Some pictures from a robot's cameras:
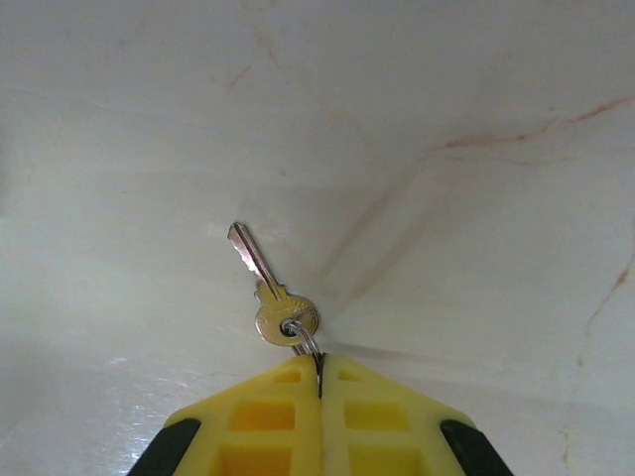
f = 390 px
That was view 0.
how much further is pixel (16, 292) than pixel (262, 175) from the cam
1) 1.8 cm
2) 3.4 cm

2

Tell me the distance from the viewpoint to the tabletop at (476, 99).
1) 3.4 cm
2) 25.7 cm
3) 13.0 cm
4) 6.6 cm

4

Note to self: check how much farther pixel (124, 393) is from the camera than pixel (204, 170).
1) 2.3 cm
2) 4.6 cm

2

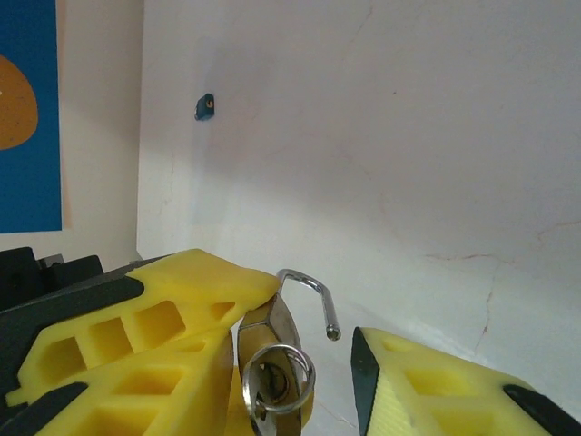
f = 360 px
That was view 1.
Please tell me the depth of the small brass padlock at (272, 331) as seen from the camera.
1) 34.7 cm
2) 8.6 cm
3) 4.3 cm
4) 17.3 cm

2

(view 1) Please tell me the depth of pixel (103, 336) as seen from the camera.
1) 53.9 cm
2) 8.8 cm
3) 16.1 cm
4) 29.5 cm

2

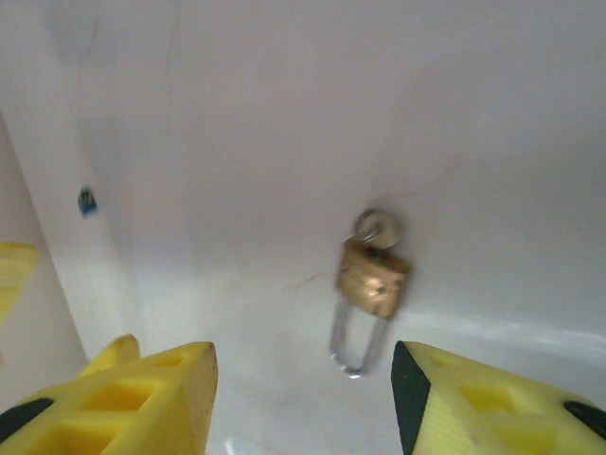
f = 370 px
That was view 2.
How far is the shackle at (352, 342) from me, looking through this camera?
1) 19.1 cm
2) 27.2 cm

1

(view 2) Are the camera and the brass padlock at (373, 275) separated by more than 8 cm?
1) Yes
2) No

1

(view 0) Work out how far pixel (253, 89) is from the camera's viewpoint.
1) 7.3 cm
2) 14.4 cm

1

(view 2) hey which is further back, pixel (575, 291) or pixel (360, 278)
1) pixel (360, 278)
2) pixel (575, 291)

1

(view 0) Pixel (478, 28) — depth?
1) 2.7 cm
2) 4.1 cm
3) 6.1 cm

3

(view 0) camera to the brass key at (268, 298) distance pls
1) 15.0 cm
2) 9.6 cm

2

